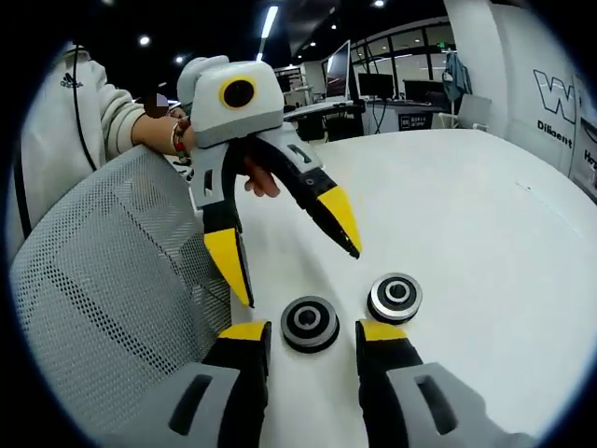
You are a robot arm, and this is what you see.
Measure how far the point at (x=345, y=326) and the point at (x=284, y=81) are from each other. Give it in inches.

approx. 160.1 in

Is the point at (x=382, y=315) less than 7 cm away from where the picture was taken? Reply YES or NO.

NO

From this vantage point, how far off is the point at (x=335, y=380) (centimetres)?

approx. 10.7 cm

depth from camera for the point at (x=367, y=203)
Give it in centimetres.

approx. 26.6 cm

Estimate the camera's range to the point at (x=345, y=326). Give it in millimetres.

approx. 140 mm

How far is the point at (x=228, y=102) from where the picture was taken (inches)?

approx. 4.4 in

